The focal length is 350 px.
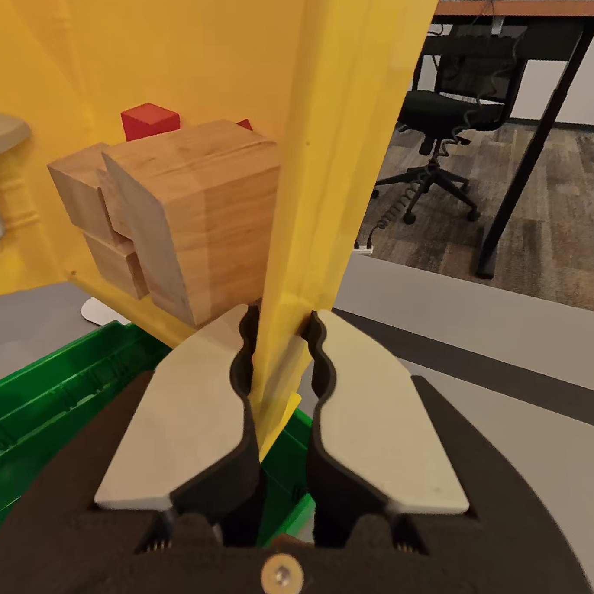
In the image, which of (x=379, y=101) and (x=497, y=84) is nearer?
(x=379, y=101)

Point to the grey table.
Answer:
(540, 485)

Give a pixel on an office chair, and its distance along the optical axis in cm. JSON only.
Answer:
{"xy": [450, 133], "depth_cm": 194.6}

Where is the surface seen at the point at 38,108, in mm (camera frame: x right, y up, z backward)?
(-141, 100, -196)

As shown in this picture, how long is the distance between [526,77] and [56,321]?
14.597 feet

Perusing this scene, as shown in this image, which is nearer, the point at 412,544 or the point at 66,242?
the point at 412,544

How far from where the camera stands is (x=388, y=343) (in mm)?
409

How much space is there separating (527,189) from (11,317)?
2.960 meters

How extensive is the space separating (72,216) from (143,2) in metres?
0.105

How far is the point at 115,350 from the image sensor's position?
0.285m

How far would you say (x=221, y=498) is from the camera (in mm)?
64

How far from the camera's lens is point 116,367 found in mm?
292

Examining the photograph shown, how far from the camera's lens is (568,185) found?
103.62 inches

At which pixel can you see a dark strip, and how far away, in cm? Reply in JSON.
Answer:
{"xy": [495, 376], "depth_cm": 37.2}

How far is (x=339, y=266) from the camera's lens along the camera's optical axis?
13.2cm

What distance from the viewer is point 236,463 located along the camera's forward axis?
6.6cm

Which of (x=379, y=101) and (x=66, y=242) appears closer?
(x=379, y=101)

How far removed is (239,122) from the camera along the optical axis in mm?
168

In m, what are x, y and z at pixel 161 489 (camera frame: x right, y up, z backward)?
(-0.025, -0.036, -0.059)

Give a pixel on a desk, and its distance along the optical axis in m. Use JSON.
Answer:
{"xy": [540, 21], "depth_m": 1.192}
